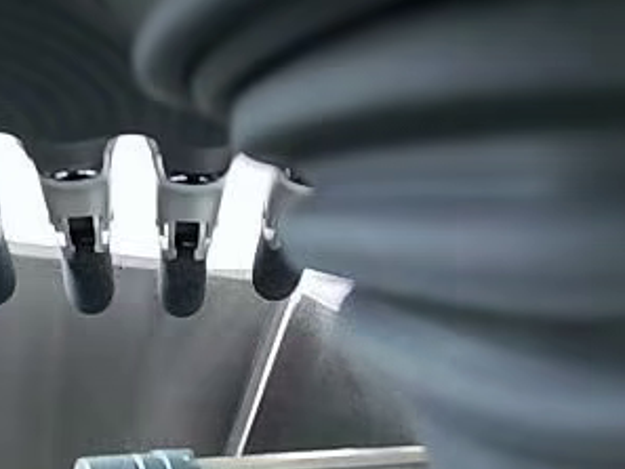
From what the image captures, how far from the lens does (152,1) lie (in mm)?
62

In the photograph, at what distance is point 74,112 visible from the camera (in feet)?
0.28

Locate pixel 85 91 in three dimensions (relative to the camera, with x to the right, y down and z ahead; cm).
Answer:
(-2.8, -1.7, 8.0)

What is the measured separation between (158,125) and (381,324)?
4.6 centimetres

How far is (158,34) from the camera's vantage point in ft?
0.21

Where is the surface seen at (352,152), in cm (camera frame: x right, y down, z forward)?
(0.3, -0.7, 6.5)

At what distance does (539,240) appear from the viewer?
55mm

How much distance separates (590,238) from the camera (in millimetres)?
53

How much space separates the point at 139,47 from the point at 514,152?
3.8 centimetres

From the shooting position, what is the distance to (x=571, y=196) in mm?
54

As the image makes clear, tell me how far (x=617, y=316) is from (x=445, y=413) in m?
0.02

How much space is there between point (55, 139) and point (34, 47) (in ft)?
0.06

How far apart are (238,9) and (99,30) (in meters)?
0.02

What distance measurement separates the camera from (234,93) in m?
0.07

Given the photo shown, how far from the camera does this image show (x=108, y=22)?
0.07 metres

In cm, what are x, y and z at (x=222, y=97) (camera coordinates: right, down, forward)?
(-1.0, -1.5, 7.4)

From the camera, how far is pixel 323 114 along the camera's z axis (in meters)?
0.06
